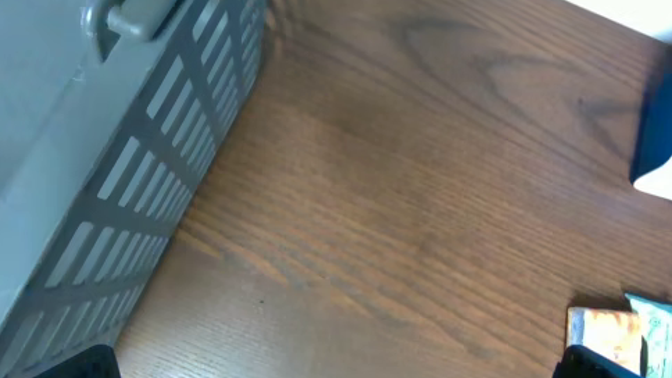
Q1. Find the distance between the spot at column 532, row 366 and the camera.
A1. The spot at column 532, row 366 sits 0.379 m from the camera.

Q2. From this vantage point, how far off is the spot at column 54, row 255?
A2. From the viewpoint of this photo, the spot at column 54, row 255 is 0.146 m away.

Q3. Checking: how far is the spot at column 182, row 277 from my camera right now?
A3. Seen from the camera, the spot at column 182, row 277 lies at a depth of 0.365 m.

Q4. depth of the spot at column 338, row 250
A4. The picture puts the spot at column 338, row 250 at a depth of 0.382 m.

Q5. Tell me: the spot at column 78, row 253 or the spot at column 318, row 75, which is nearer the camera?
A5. Looking at the spot at column 78, row 253 and the spot at column 318, row 75, what sits nearer the lens is the spot at column 78, row 253.

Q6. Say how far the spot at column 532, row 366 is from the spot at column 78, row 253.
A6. The distance of the spot at column 532, row 366 from the spot at column 78, row 253 is about 0.364 m.

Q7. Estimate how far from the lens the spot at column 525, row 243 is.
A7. From where the picture was taken, the spot at column 525, row 243 is about 0.400 m away.

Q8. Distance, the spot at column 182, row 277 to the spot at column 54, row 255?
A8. As the crow flies, the spot at column 182, row 277 to the spot at column 54, row 255 is 0.227 m.

